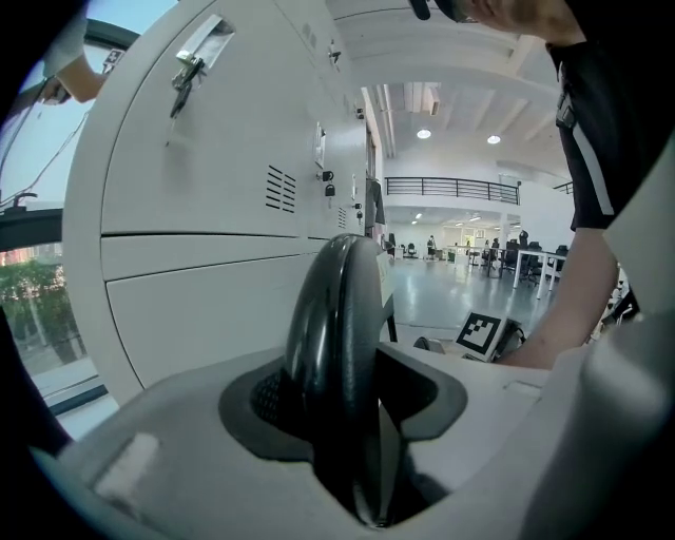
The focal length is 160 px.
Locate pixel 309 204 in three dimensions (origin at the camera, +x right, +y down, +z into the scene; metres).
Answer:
(-0.061, -0.123, 0.305)

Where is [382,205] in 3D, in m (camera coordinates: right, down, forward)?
(0.480, -0.688, 1.722)

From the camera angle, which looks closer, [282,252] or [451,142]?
[282,252]

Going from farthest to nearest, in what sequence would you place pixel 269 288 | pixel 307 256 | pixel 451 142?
pixel 451 142
pixel 307 256
pixel 269 288

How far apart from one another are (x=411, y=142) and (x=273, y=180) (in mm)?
7792

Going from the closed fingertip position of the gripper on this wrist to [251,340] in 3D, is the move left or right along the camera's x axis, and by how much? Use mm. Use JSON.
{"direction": "left", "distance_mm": 128}

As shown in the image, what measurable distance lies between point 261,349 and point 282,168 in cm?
27.5

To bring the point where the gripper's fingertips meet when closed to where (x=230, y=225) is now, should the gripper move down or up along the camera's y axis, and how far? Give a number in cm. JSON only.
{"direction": "up", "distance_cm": 9.7}

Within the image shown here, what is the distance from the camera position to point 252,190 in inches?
6.80

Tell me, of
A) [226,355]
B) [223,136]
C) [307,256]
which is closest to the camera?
[223,136]

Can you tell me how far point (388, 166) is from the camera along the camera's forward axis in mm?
5898

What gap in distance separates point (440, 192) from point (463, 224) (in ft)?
5.093

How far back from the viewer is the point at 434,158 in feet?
17.207

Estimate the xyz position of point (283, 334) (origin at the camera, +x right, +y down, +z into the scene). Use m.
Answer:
(-0.099, 0.121, 0.256)

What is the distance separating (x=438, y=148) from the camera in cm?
506.8

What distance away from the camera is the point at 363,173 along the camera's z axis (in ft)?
2.470

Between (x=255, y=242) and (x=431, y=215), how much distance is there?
6.955m

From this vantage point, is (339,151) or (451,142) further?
(451,142)

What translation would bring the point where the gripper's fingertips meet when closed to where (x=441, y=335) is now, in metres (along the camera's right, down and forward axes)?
(0.845, 0.543, 1.040)

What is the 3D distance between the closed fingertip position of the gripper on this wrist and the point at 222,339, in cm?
14.8

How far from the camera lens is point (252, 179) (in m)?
0.169

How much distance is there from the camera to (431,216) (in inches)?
224.67

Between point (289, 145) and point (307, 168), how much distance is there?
0.065m

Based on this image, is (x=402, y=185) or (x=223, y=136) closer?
(x=223, y=136)

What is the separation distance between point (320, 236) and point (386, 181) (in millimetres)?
6891

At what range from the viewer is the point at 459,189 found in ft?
17.083

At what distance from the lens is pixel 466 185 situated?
5.089 meters
